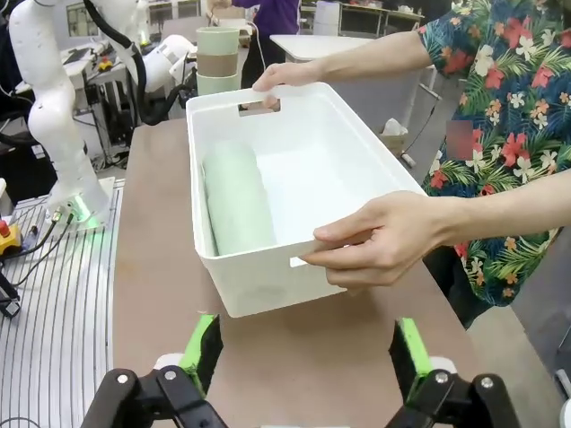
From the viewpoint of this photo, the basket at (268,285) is 346 millimeters away.
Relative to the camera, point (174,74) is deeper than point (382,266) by 459 millimeters.
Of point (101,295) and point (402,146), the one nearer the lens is point (101,295).
